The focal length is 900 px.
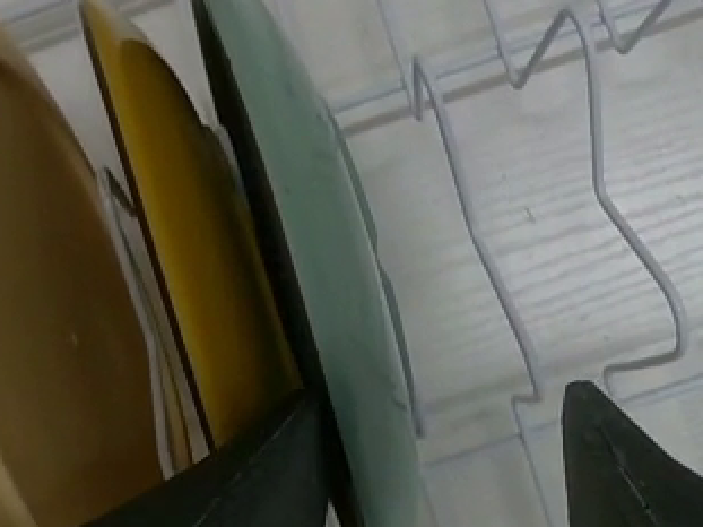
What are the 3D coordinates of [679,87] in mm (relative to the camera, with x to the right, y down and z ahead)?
(103, -56, 271)

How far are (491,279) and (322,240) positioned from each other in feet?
0.470

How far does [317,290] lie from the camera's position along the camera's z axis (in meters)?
0.142

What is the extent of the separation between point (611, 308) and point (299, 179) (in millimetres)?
157

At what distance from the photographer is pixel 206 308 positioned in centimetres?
14.2

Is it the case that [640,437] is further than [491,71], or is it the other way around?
[491,71]

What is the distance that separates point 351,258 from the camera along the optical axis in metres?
0.147

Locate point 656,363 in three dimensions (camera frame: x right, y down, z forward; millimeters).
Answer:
(94, 31, 265)

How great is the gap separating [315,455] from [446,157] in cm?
16.6

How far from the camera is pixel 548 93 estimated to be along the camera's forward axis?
0.280 metres

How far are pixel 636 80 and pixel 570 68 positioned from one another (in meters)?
0.021

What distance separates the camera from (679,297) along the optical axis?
0.869 ft

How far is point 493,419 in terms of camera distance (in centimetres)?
27.6

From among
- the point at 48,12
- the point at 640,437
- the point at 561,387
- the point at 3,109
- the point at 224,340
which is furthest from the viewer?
the point at 48,12

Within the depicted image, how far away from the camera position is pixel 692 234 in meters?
0.267

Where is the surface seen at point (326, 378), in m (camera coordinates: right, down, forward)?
(-0.004, 0.018, 0.141)

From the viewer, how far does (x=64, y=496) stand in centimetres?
14.9

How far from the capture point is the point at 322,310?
0.142 metres

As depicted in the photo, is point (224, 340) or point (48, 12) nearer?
point (224, 340)

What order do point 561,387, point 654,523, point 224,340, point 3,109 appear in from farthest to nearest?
point 561,387, point 3,109, point 224,340, point 654,523

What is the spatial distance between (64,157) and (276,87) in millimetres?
87

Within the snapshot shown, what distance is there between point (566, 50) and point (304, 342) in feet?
0.573

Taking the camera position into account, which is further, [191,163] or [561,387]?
[561,387]
